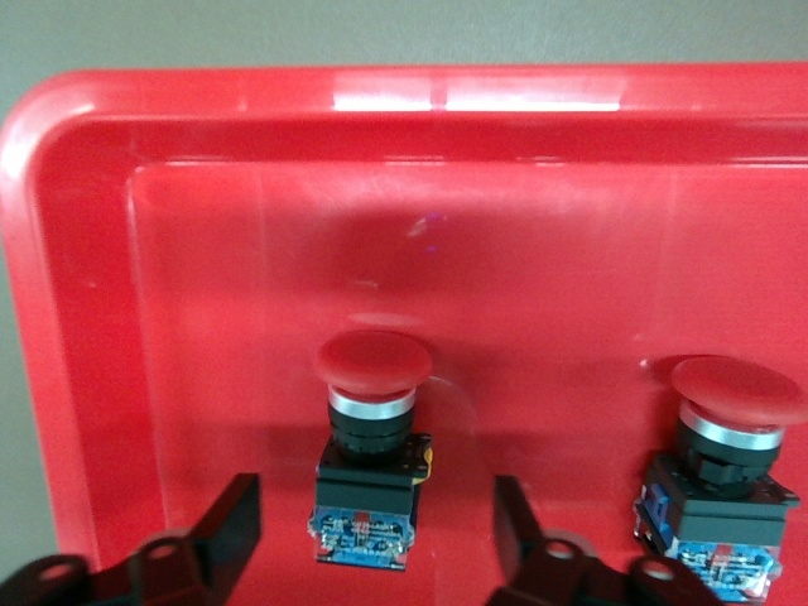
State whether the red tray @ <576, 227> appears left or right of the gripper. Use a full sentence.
Aligning the TCP with the red tray requires a shift to the right.
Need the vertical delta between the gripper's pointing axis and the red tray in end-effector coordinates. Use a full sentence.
To line the gripper up with the red tray in its own frame, it must move 89 mm up.
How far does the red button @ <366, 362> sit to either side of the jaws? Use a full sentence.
Seen from the wrist camera, the red button @ <366, 362> is offset from the fingertips by 3 mm left.
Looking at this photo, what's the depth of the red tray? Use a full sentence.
The range from the camera to the red tray is 163 mm.
